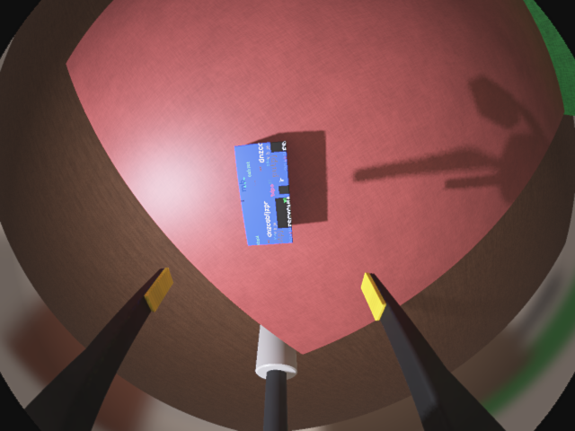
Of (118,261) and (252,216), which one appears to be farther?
(118,261)

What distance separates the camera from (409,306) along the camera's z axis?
117.3 cm

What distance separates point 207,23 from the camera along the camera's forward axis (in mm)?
152

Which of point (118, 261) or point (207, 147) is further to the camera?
point (118, 261)

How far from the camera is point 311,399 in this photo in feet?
5.77

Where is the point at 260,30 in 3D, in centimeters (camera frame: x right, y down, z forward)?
(-3.0, -20.9, 16.1)

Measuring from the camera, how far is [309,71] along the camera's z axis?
18.2cm

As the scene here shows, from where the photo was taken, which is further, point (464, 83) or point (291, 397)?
point (291, 397)

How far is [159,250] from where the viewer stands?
974mm

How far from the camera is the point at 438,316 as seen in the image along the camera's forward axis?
126.5 centimetres

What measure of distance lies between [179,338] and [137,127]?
66.54 inches

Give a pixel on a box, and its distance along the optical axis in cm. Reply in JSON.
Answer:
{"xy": [264, 192], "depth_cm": 18.3}

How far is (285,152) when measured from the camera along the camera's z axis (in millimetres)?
171

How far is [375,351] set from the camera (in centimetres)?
136.7

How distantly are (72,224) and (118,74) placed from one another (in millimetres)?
1583

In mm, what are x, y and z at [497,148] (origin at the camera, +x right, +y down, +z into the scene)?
(363, -116, 203)

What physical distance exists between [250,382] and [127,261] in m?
1.62
